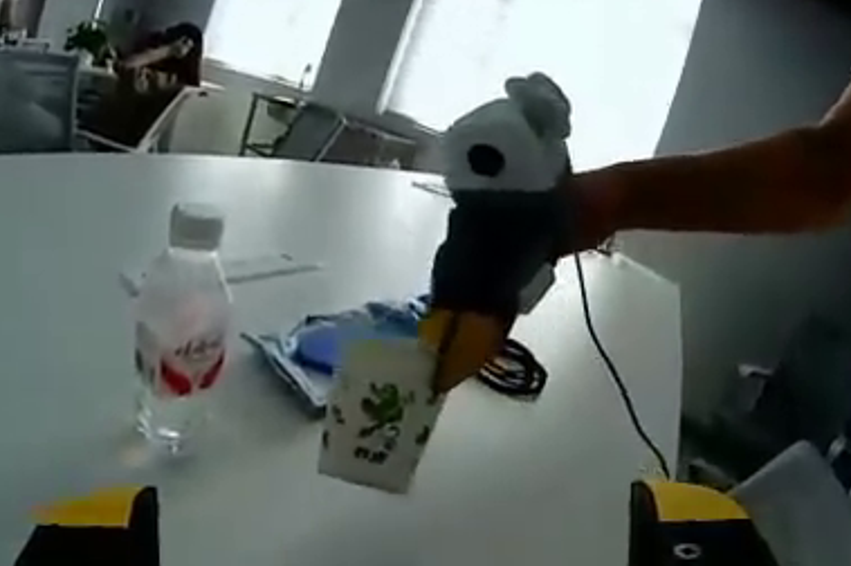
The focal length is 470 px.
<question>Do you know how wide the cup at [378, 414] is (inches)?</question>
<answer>2.3 in</answer>
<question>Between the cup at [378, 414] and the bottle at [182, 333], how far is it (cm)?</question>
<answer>12.1 cm</answer>
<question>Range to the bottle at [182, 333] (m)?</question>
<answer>0.254 m</answer>
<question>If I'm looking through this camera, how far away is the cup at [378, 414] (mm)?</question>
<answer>243 mm</answer>
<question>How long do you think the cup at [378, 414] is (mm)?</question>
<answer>85 mm</answer>
